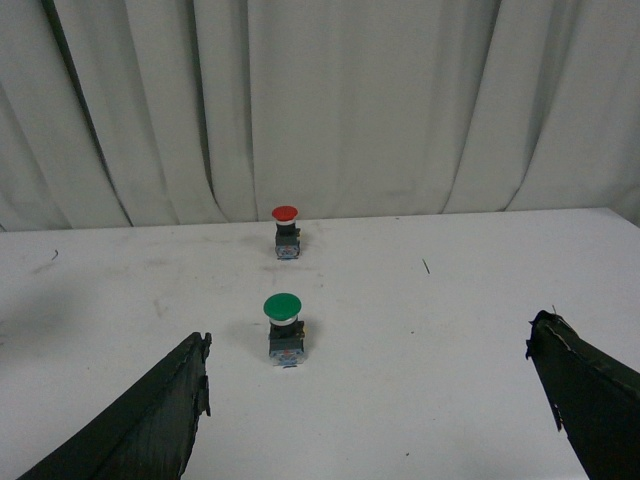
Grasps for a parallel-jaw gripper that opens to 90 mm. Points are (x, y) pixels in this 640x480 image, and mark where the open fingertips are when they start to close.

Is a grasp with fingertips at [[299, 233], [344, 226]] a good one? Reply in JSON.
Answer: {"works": false, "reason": "finger_hits_object"}

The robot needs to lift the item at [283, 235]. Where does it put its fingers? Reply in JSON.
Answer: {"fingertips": [[266, 230], [305, 227]]}

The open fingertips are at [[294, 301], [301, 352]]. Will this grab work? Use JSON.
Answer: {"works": true}

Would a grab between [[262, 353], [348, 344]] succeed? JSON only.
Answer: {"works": false, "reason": "misses"}

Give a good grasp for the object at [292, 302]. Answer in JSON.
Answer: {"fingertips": [[256, 329], [312, 324]]}

